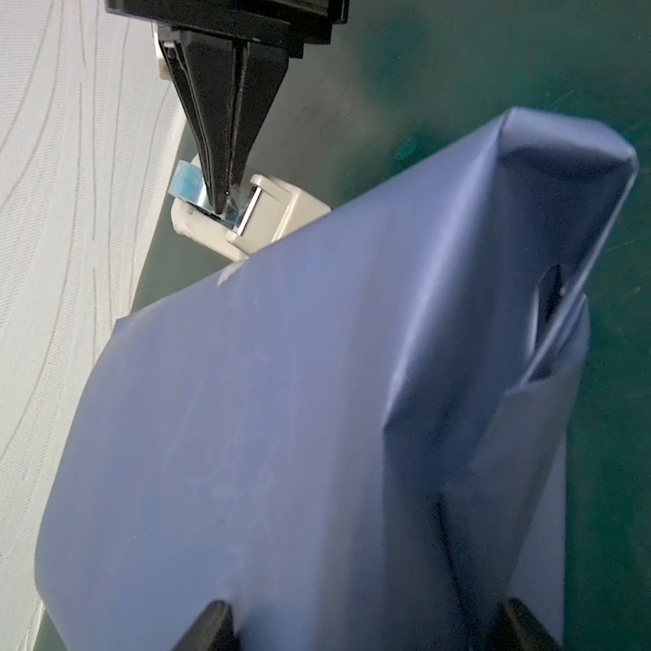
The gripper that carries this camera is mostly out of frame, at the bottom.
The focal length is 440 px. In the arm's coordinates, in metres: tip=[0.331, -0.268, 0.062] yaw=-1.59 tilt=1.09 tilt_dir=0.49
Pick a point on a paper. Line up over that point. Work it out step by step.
Paper: at (286, 421)
Spot straight below the gripper: (359, 633)
Error right in the image ≈ -0.001 m
Error up in the image ≈ 0.040 m
Image right, in the arm's axes = (cos(yaw), sin(yaw)) = (cos(-1.59), sin(-1.59)) = (-0.019, -1.000)
Image up, in the arm's axes = (-sin(yaw), cos(yaw)) = (1.000, -0.019)
Move = error right × image right + error up × image up = -0.001 × (-0.019, -1.000) + 0.040 × (1.000, -0.019) = (0.040, 0.000) m
Target = tip + move = (0.331, -0.268) + (0.040, 0.000) = (0.371, -0.268) m
Length of the move = √(0.040² + 0.000²) = 0.040 m
Lined up before the move (within 0.02 m)? 0.040 ≥ 0.02, so no
